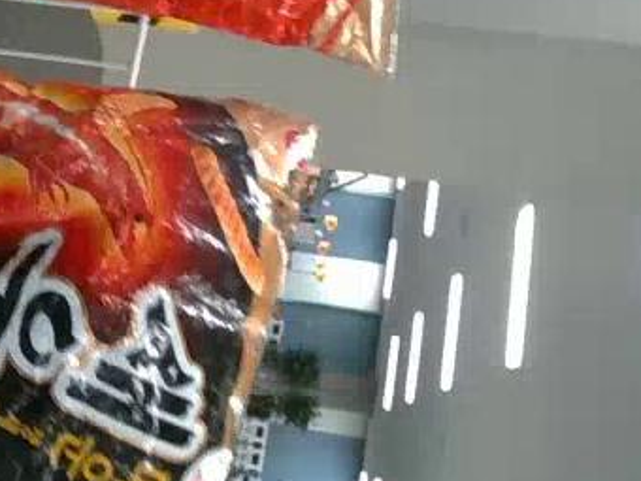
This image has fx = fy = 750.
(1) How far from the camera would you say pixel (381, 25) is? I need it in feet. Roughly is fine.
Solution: approximately 1 ft
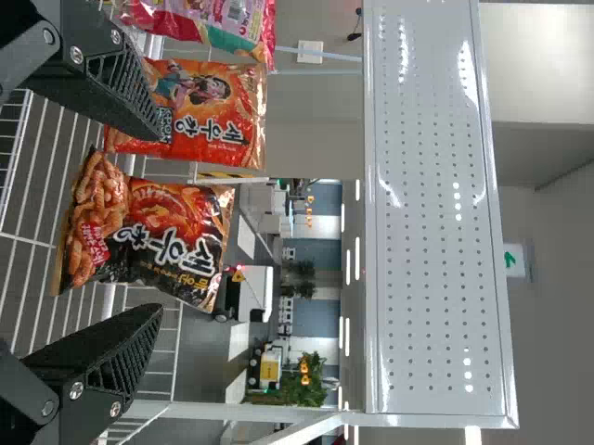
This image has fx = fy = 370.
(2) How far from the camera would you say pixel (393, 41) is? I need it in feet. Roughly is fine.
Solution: approximately 2 ft
